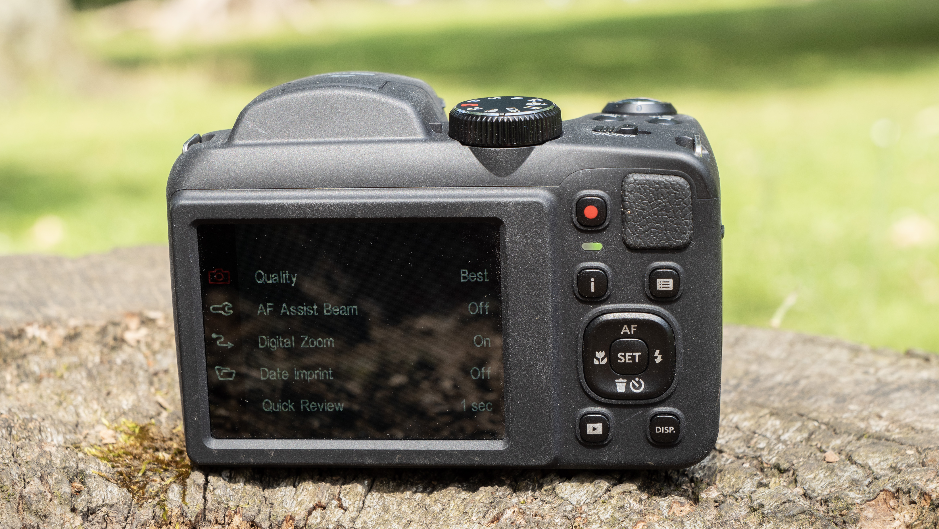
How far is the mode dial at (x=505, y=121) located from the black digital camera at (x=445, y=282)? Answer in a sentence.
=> The mode dial at (x=505, y=121) and the black digital camera at (x=445, y=282) sit about 36 millimeters from each other.
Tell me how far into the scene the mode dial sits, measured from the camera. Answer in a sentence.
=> From the lens, the mode dial is about 271 millimeters away.
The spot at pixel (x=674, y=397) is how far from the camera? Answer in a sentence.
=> From the lens, the spot at pixel (x=674, y=397) is about 284 millimeters away.
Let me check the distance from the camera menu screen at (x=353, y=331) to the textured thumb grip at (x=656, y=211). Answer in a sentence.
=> Between the camera menu screen at (x=353, y=331) and the textured thumb grip at (x=656, y=211), the distance is 68 millimeters.
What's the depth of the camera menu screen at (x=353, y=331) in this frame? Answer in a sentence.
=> The camera menu screen at (x=353, y=331) sits 282 millimeters from the camera.
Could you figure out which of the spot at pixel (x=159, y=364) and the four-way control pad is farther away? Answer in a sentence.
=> In this photo, of the spot at pixel (x=159, y=364) and the four-way control pad, the more distant one is the spot at pixel (x=159, y=364).
